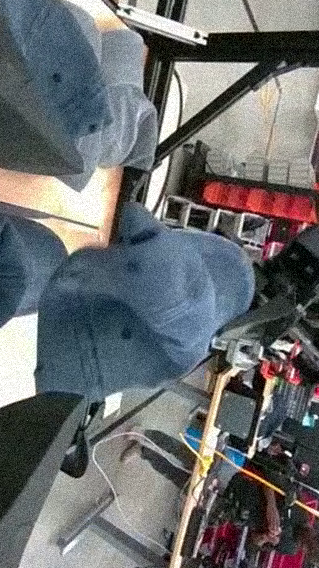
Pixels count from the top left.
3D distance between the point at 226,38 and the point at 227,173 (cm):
229
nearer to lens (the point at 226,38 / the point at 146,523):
point at 226,38
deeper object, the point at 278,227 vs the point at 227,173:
point at 227,173
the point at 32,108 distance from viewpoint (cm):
7
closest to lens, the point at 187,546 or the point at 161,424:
point at 187,546
